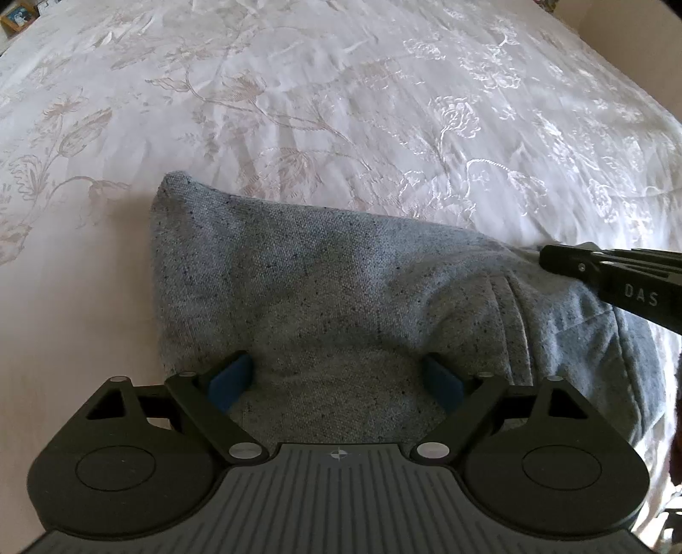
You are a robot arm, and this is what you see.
Input: Range to pixel 485,223? Reply in plain English.
Output: The depth of pixel 485,223 is 19.9 centimeters.
Input: Find the white bedspread. Give the pixel, then the depth in centimetres. If something is missing from the image, reply "not visible".
Output: 341,107, 21.9 centimeters
